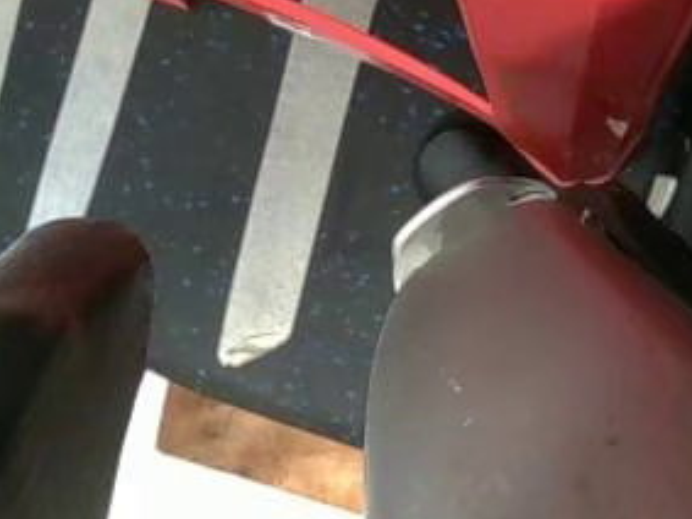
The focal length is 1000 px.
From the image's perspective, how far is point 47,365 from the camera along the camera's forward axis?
7.0 cm

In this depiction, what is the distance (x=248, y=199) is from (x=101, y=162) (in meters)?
0.097

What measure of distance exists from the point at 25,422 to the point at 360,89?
550 mm

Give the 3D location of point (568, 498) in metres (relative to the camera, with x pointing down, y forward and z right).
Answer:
(0.028, 0.119, 0.026)

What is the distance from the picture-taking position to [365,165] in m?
0.615

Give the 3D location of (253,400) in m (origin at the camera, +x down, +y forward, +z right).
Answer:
(0.090, 0.664, -0.060)

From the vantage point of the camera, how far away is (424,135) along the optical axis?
0.589m

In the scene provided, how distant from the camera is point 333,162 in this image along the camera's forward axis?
0.620 meters

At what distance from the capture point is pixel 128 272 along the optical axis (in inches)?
3.65

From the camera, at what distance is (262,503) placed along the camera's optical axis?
68.8cm

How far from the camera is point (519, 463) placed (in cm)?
13.0

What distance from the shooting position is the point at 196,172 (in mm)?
635

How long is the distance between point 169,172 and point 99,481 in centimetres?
56.5

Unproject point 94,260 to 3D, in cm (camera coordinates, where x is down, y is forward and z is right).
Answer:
(0.0, 8.7, -2.2)

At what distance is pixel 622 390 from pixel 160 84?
0.529 m

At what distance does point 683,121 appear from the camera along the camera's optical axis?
630mm

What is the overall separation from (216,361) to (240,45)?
0.673ft
